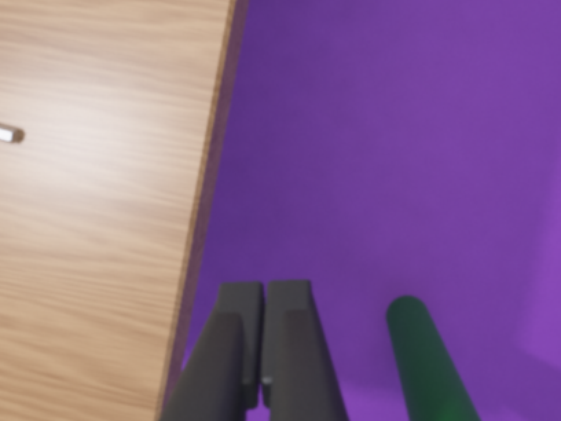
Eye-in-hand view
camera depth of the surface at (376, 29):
1.105 m
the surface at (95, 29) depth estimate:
0.227 m
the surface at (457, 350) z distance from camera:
1.175 m
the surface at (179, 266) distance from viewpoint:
0.236 m
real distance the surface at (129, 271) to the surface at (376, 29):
0.984 m
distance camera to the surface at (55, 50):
0.230 m
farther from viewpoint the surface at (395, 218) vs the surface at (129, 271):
the surface at (395, 218)
